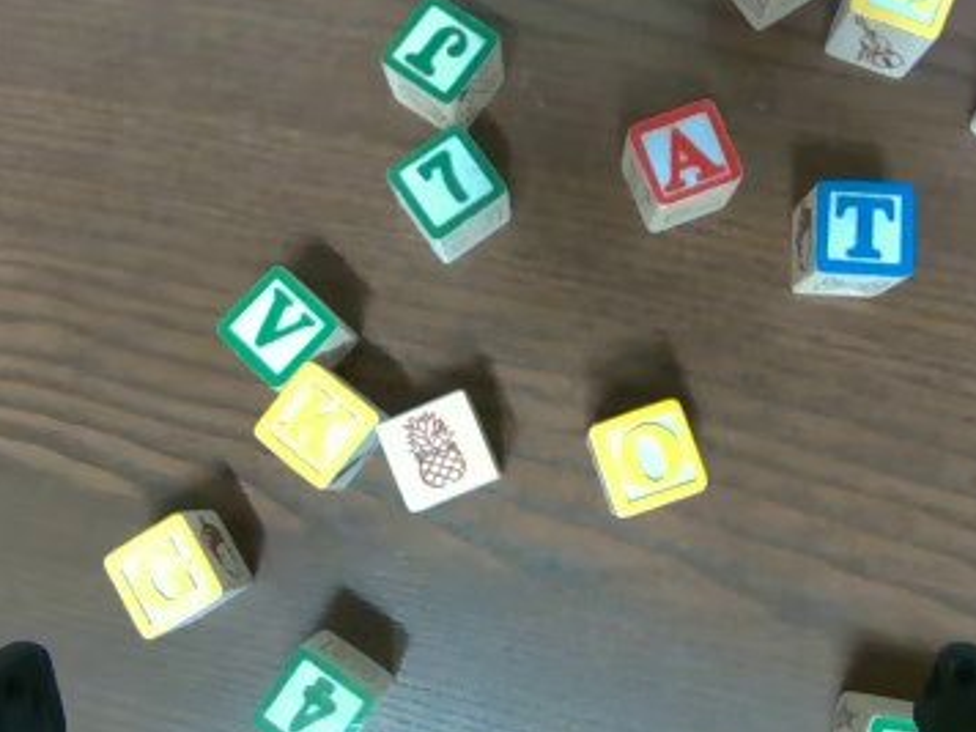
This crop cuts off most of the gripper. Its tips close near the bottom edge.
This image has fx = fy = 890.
The yellow-faced cube near (642, 445) left of the gripper?

nope

Still short of the blank yellow cube near (179, 571) after the jaws advance 3 inches straight ahead?

yep

Robot, how far forward along the tool axis is the yellow-faced cube near (642, 445) from your fingertips (inches)? Write numbers in words.

seven inches

